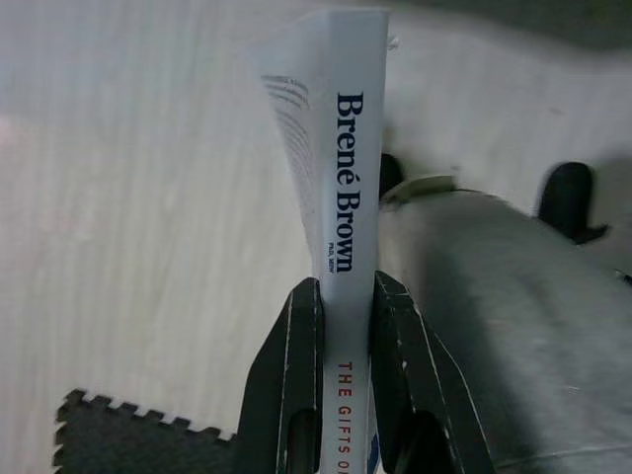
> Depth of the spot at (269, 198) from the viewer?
About 687mm
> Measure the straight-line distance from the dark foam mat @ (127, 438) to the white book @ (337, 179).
About 998mm
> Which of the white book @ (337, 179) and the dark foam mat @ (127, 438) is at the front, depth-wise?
The white book
